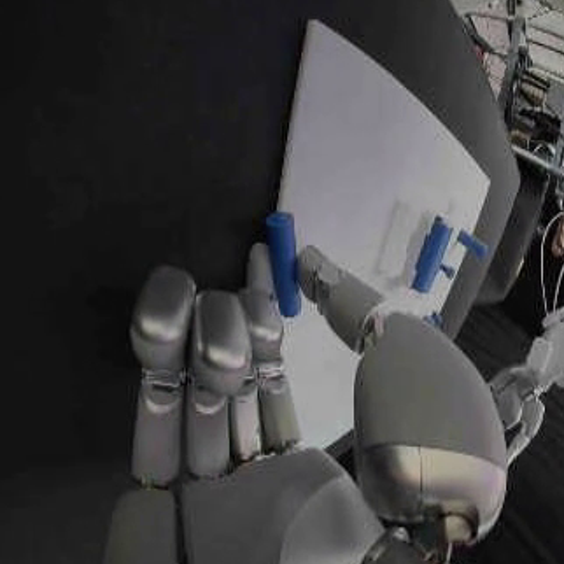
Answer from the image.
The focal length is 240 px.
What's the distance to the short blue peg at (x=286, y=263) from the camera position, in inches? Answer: 4.9
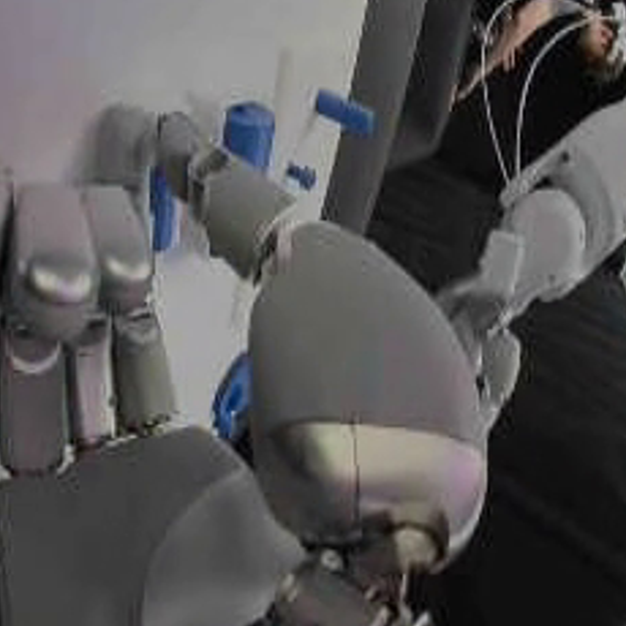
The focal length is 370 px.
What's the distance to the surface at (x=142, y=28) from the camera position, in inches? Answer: 4.1
